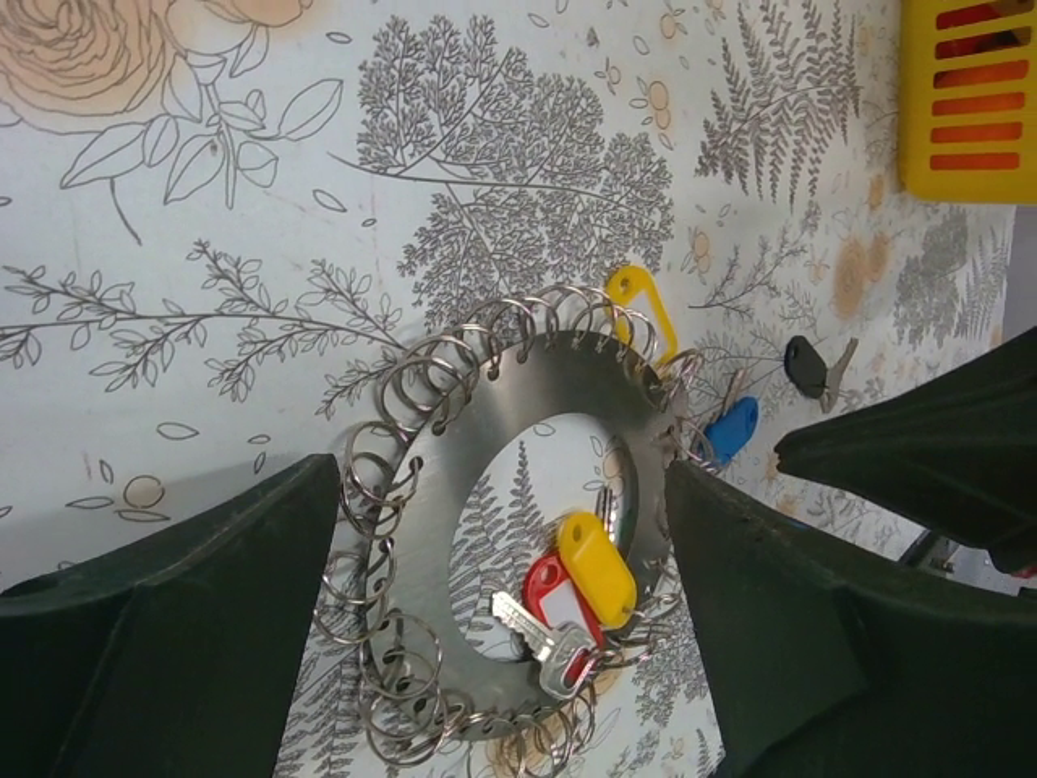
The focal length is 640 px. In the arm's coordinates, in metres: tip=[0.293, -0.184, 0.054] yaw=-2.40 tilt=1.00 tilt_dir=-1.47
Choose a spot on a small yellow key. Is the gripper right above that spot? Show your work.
Small yellow key: pixel (592, 559)
Going straight down, the gripper lands at: (418, 448)
Gap right in the picture ≈ 0.069 m
Gap up in the picture ≈ -0.049 m
Picture right, in the arm's axes = (cos(yaw), sin(yaw)) = (cos(-2.40), sin(-2.40)) = (-0.737, -0.675)
Picture up, in the arm's axes = (-sin(yaw), cos(yaw)) = (0.675, -0.737)
Move = gap right × picture right + gap up × picture up = 0.069 × (-0.737, -0.675) + (-0.049) × (0.675, -0.737) = (-0.084, -0.010) m
Goal = tip + move = (0.293, -0.184) + (-0.084, -0.010) = (0.209, -0.194) m
Distance to move = √((-0.084)² + (-0.010)²) = 0.085 m
Lined up (within 0.02 m)? 0.085 ≥ 0.02, so no
